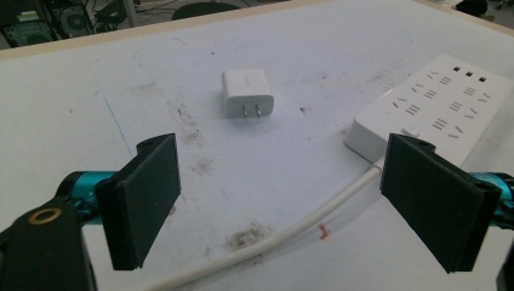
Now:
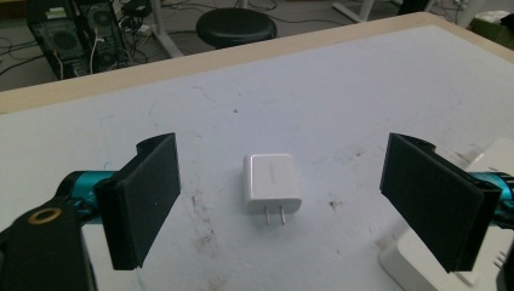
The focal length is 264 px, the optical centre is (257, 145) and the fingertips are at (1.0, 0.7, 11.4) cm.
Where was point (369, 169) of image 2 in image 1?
[333, 86]
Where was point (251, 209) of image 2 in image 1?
[231, 110]
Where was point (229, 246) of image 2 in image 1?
[214, 139]
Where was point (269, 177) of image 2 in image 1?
[244, 82]
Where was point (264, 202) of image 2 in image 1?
[241, 100]
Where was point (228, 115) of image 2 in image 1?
[206, 56]
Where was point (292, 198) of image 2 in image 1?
[265, 94]
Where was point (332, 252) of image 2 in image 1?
[304, 139]
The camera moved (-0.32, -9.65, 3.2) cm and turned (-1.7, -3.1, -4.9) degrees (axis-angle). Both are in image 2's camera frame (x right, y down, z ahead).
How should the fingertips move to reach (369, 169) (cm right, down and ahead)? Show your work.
Match in image 1: (333, 86)
Lens distortion: small
With the camera's turn undone = (333, 86) rotated by (1.7, 3.1, 4.9) degrees = (355, 84)
Parallax in y = 84 - 169 = -85 px
Pixels from centre = 84 - 145 = -61 px
Depth = (focal length · move down - pixels from centre · move ahead) / parallax = (264 · (-9.65) - (-61) · 3.2) / (-85) = (-2547.6 - (-195.2)) / (-85) = -2352.4 / (-85) = 27.7 cm
Right of the camera = (x - centre x) · depth / focal length = (369 - 257) · 27.7 / 264 = 11.8 cm
Down from the camera = (y - centre y) · depth / focal length = (169 - 145) · 27.7 / 264 = 2.5 cm
From the fingertips = (right, down, depth) - fingertips = (11.8, 2.5, 27.7) - (1.0, 0.7, 11.4) = (10.8, 1.8, 16.3) cm
Is that point where the fingertips would close? no
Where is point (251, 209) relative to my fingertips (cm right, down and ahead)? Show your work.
Match in image 1: (231, 110)
Lens distortion: small
With the camera's turn undone = (231, 110) rotated by (1.7, 3.1, 4.9) degrees = (249, 101)
Parallax in y = 101 - 209 = -108 px
Pixels from centre = 101 - 145 = -44 px
Depth = (focal length · move down - pixels from centre · move ahead) / parallax = (264 · (-9.65) - (-44) · 3.2) / (-108) = (-2547.6 - (-140.8)) / (-108) = -2406.8 / (-108) = 22.3 cm
Right of the camera = (x - centre x) · depth / focal length = (251 - 257) · 22.3 / 264 = -0.5 cm
Down from the camera = (y - centre y) · depth / focal length = (209 - 145) · 22.3 / 264 = 5.4 cm
From the fingertips = (right, down, depth) - fingertips = (-0.5, 5.4, 22.3) - (1.0, 0.7, 11.4) = (-1.5, 4.7, 10.9) cm
Is that point where the fingertips would close? no
